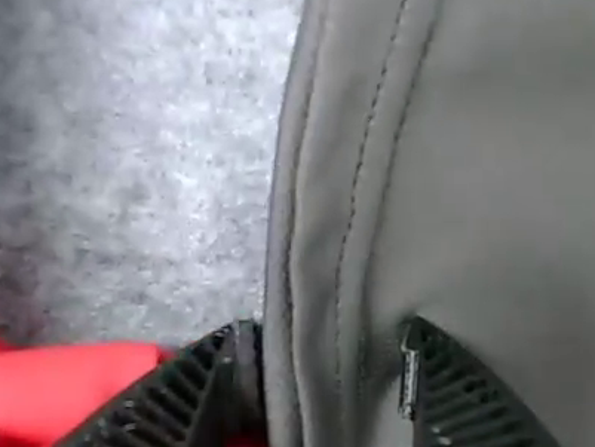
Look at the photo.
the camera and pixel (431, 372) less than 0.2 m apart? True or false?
True.
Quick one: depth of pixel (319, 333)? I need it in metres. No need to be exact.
Somewhere near 0.12 m.
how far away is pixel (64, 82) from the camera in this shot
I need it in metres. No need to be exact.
0.11 m or so.
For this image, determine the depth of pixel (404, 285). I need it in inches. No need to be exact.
Looks like 5 in.
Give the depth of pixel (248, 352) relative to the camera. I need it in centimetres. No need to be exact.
It's 12 cm away.
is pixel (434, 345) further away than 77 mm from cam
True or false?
True.
